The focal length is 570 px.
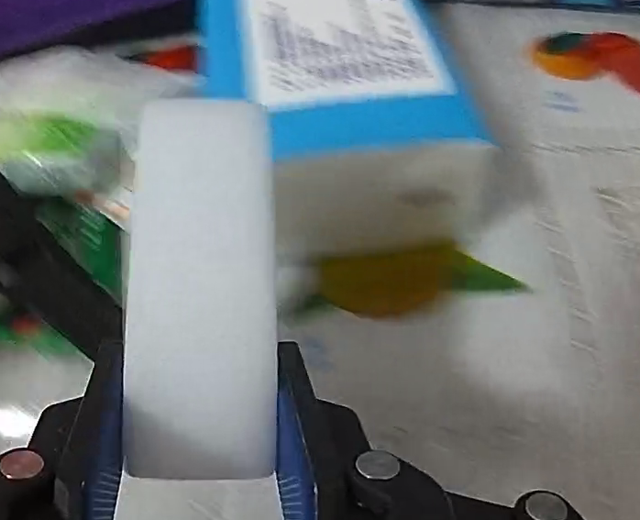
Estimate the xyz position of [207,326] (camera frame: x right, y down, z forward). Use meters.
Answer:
(-0.020, 0.012, 0.102)

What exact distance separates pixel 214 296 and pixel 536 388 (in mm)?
122

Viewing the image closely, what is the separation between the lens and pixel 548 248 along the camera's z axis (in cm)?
20.6

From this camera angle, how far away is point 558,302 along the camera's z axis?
0.193 m

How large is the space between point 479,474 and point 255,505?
0.069 m

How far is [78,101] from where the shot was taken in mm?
215

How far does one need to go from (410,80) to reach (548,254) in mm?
85

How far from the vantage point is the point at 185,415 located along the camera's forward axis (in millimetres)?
96

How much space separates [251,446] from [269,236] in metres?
0.042

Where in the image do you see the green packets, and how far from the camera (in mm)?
[51,141], 200 mm

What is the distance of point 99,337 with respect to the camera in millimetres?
179

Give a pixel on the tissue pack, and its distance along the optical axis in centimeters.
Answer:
(336, 49), 18.4 centimeters

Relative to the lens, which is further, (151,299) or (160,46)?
(160,46)

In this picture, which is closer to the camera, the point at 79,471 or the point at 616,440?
the point at 79,471

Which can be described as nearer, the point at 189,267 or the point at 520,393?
the point at 189,267

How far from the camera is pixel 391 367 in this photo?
0.600 ft

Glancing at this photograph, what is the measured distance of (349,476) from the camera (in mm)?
77

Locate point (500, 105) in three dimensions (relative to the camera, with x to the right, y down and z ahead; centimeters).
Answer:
(8.6, -6.9, 24.9)

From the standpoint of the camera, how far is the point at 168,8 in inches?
10.64
